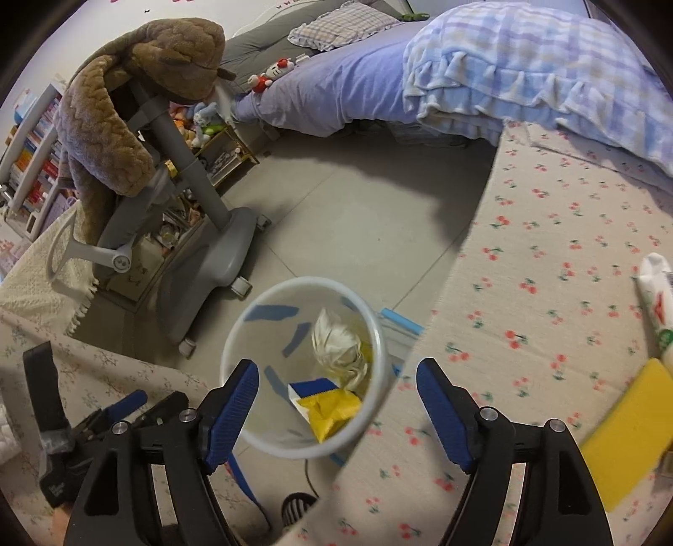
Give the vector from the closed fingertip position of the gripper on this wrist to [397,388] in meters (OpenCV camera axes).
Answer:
(0.042, 0.032, 0.050)

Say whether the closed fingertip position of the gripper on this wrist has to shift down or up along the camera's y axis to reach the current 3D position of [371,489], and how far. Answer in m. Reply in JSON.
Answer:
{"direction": "down", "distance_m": 0.103}

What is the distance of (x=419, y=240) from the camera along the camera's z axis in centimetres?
61.1

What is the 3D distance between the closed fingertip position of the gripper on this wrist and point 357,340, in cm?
17.2

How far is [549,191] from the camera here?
18.2cm

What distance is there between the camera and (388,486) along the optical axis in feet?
0.474

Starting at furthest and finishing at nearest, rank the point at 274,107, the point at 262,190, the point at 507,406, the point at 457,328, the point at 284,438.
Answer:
the point at 262,190 → the point at 274,107 → the point at 284,438 → the point at 457,328 → the point at 507,406

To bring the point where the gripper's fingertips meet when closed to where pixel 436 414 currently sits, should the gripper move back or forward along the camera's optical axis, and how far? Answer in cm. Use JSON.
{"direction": "back", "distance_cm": 4.2}

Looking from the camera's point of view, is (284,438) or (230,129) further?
(230,129)

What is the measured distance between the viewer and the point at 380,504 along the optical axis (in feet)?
0.455

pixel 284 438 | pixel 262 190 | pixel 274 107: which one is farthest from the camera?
pixel 262 190

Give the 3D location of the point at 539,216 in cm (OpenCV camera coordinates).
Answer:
(18.6, -7.3, 17.9)

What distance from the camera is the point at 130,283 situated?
1.216 meters

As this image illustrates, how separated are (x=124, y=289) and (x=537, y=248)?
71.54 inches

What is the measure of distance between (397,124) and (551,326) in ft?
2.769

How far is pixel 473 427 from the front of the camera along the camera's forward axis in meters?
0.066

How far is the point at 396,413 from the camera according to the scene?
0.170 metres

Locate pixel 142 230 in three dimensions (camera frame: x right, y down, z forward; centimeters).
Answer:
(-60.4, -19.9, 61.3)

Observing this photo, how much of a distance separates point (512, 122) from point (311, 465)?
2.307ft

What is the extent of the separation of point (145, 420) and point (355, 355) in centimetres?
23.1

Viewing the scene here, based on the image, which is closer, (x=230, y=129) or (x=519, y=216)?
(x=519, y=216)

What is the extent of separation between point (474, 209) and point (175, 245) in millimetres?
1525

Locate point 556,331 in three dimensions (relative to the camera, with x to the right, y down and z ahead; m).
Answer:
(0.158, 0.026, 0.138)

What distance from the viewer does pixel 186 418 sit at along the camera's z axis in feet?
0.226

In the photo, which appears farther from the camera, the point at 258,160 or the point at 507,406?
the point at 258,160

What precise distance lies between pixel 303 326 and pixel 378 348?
0.543ft

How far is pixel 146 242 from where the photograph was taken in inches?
48.27
